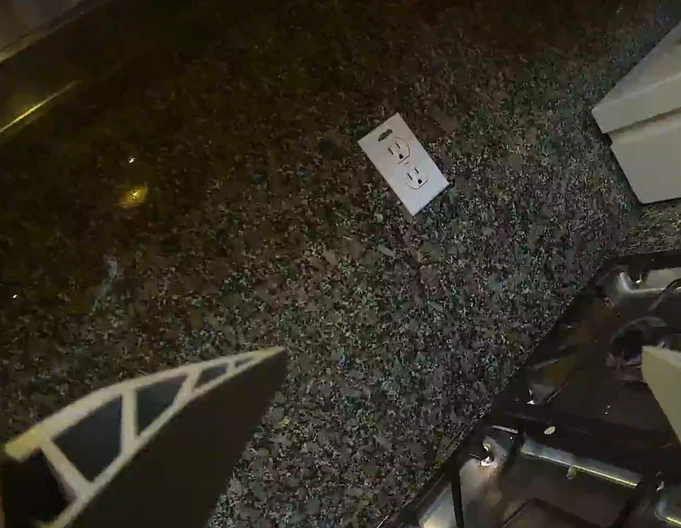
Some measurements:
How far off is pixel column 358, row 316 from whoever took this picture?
roughly 24.0 in
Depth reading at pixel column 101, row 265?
roughly 20.9 in
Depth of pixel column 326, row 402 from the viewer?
roughly 23.4 in
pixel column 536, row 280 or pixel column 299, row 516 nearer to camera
pixel column 299, row 516
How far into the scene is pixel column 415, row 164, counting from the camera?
roughly 25.2 in
